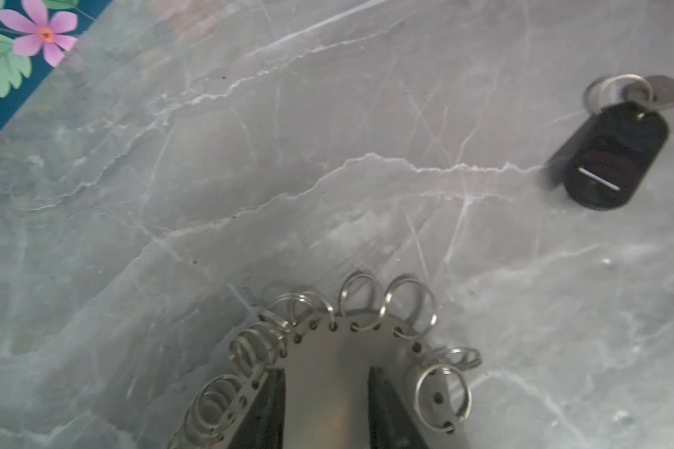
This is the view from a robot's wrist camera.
> If the gripper were to line up with the silver key, would it shift left or right?
Right.
> For a straight-on approach to the key fob, what lateral and vertical repositioning does the gripper need first?
Right by 4.2 inches and up by 2.1 inches.
> Would the hand remain short of the key fob following a 1.2 inches forward move along its axis? Answer yes or no.
Yes.
